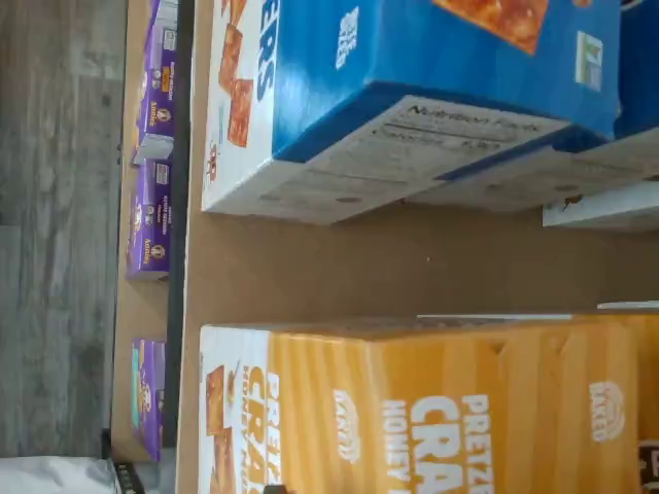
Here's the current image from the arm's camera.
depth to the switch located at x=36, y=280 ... Not found
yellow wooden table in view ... N
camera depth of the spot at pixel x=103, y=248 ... 995 millimeters
